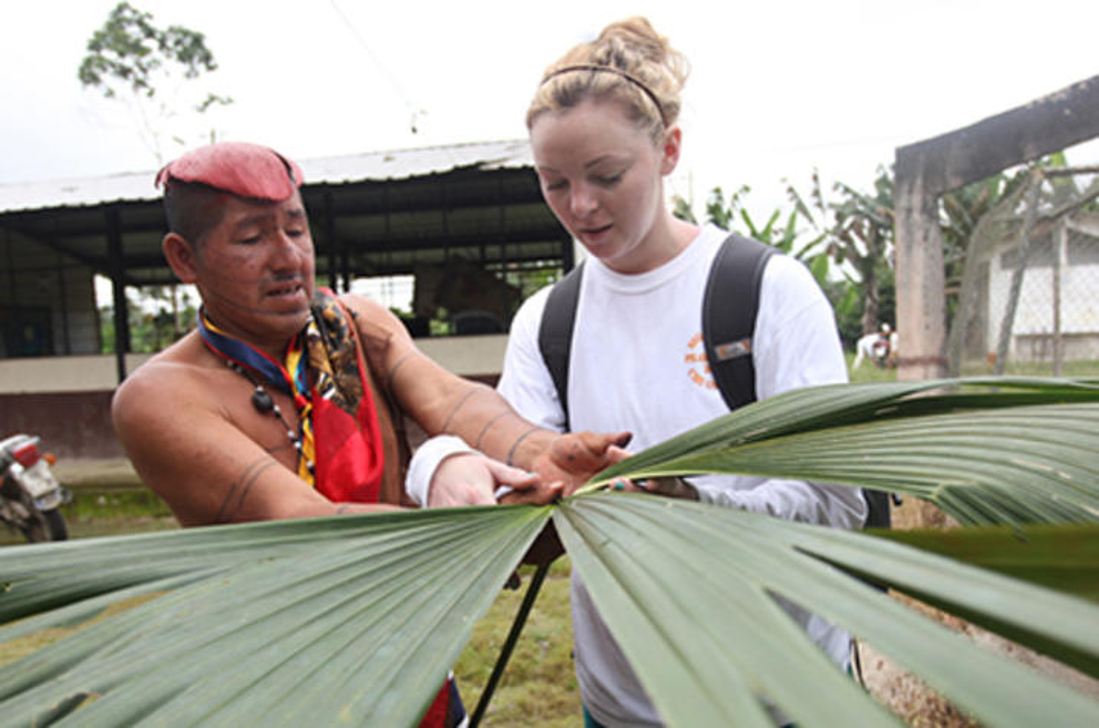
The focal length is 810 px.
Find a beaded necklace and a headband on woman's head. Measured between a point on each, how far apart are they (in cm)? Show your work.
Beaded necklace: pixel (269, 406), depth ≈ 93.1 cm
Headband on woman's head: pixel (610, 71), depth ≈ 102.4 cm
Offset across the image ≈ 58.2 cm
Depth offset = 102.4 - 93.1 = 9.3 cm
Distance = √(offset across the image² + depth offset²) = √(58.2² + 9.3²) = 58.9 cm
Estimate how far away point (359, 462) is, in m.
0.942
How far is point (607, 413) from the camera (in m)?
1.100
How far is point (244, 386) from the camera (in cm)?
93.8
